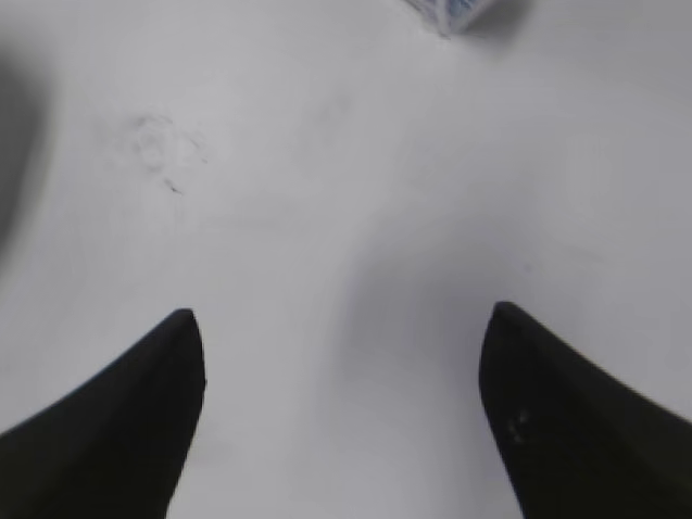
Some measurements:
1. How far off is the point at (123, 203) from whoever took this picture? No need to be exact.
about 12 in
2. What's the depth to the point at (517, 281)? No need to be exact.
about 12 in
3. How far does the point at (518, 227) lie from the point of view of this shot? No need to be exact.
about 12 in
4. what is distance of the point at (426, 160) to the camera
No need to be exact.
about 12 in
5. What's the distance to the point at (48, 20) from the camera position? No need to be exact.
about 11 in
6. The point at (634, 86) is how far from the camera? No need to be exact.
about 12 in
